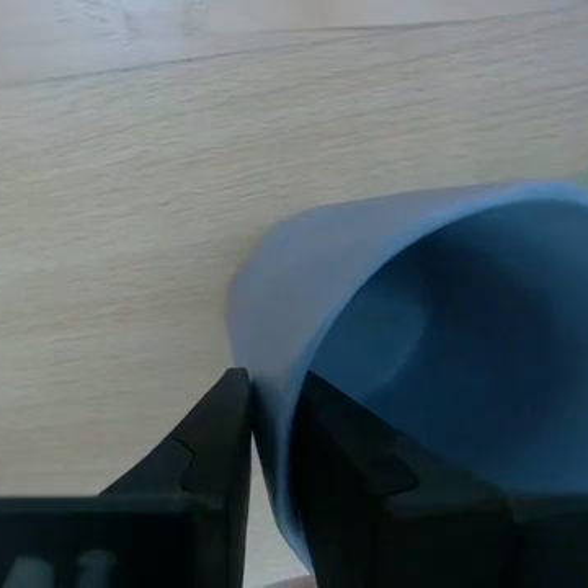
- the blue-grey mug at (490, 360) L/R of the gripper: right
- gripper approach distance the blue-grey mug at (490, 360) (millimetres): 37
